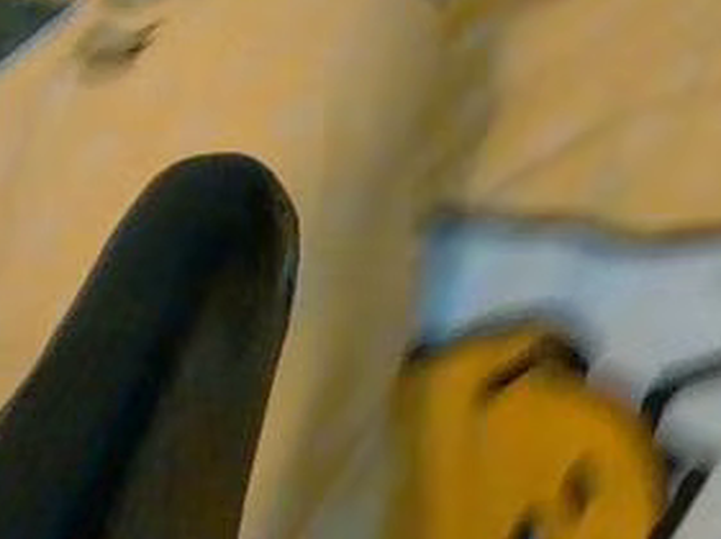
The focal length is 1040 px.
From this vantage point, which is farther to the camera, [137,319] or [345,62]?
[345,62]

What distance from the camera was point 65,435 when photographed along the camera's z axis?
67 millimetres

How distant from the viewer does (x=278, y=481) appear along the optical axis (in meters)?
0.219

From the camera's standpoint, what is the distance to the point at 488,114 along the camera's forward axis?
1.053ft

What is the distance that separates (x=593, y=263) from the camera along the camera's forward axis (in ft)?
0.913

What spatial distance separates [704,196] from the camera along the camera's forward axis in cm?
28.9

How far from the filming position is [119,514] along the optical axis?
6.4 centimetres

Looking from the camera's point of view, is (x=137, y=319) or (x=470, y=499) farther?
(x=470, y=499)

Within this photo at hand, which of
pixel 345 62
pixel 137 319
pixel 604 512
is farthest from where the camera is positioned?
pixel 345 62

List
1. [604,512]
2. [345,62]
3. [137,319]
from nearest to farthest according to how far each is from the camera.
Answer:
[137,319] < [604,512] < [345,62]

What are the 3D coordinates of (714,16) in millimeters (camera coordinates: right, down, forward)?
(125, -89, 353)

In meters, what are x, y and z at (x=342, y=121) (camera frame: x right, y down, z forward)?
(-0.004, -0.038, 0.267)

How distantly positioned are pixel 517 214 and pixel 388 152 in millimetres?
48

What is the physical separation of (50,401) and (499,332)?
0.675ft

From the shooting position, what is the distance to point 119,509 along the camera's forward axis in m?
0.064

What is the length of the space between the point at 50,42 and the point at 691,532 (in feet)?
0.755

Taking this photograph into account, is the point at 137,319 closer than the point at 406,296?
Yes

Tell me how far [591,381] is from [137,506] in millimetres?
202

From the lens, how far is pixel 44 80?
30.7cm

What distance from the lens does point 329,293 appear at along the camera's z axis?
240mm

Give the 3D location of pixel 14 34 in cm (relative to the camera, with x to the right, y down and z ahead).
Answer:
(-10.9, -7.5, 34.1)

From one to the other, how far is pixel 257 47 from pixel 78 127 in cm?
5.2
